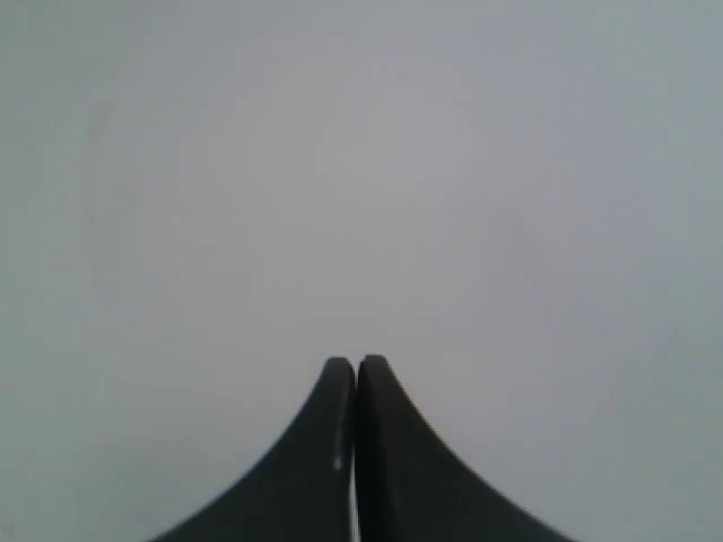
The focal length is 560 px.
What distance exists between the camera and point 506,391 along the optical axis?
0.30 metres

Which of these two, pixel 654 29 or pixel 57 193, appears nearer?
pixel 57 193

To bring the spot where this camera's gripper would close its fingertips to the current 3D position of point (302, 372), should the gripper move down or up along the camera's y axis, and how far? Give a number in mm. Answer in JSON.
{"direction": "down", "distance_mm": 34}

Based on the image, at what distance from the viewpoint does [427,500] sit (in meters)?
0.07

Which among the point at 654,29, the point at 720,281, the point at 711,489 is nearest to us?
the point at 711,489

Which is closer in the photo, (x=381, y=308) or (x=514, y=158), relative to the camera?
(x=381, y=308)

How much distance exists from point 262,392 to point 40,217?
160 millimetres

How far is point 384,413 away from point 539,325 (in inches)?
9.38

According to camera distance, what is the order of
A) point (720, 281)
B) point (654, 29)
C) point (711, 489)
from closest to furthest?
point (711, 489) < point (720, 281) < point (654, 29)

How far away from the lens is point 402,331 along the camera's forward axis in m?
0.30

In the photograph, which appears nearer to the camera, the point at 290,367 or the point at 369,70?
the point at 290,367

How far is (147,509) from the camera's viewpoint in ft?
0.90

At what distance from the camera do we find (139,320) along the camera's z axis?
30.0 centimetres

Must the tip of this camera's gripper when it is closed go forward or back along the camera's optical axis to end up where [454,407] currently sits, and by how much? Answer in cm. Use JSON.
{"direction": "forward", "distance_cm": 17.7}

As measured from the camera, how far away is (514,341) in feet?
1.00

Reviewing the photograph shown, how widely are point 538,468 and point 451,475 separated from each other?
0.25m

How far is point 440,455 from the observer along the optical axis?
8.0cm

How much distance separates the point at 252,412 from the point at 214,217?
0.11m

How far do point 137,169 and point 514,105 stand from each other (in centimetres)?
22.8

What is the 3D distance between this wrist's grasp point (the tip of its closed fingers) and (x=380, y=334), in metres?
0.18

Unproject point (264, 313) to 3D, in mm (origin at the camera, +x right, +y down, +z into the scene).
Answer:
(-52, 35, 303)

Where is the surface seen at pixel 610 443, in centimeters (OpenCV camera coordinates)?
(13.2, 10.2, 29.6)

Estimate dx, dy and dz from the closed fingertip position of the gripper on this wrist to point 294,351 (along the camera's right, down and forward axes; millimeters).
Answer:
(-35, 23, 178)

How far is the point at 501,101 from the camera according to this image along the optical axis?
344mm

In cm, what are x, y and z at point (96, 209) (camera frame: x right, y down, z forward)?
(-14.8, -2.2, 31.6)

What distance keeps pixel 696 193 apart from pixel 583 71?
99mm

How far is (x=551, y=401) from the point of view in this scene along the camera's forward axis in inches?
11.79
